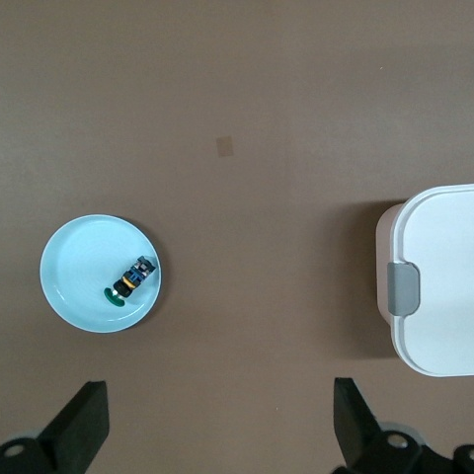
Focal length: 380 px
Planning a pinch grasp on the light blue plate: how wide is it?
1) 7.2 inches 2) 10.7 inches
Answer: 1) 7.2 inches
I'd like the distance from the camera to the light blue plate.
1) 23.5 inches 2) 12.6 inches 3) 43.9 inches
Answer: 1) 23.5 inches
